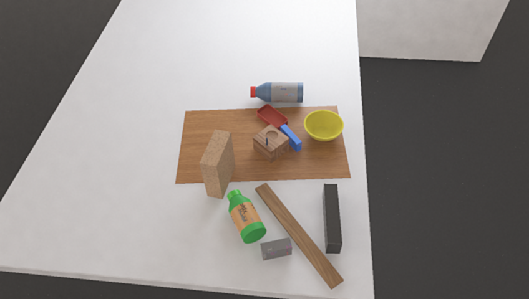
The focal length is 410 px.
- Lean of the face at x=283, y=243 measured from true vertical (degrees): 90
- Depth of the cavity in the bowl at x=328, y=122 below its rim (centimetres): 3.2
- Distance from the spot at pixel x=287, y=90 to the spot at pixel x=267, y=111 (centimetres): 7.3
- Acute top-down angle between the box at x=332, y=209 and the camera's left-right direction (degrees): 88
